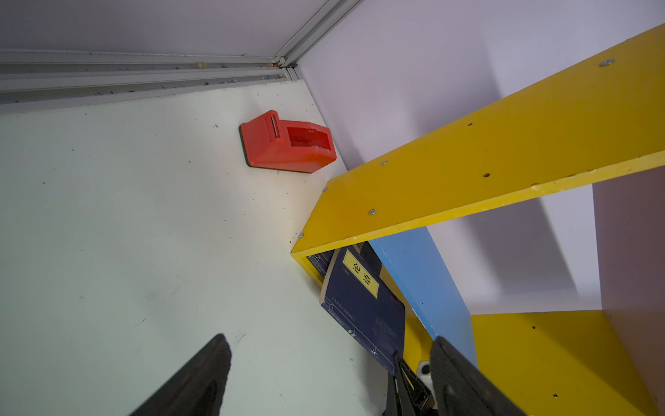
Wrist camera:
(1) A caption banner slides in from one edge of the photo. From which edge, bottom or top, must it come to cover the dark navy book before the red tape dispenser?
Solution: Bottom
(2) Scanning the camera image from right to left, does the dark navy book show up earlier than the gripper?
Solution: Yes
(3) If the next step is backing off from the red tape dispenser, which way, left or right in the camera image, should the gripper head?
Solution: Right
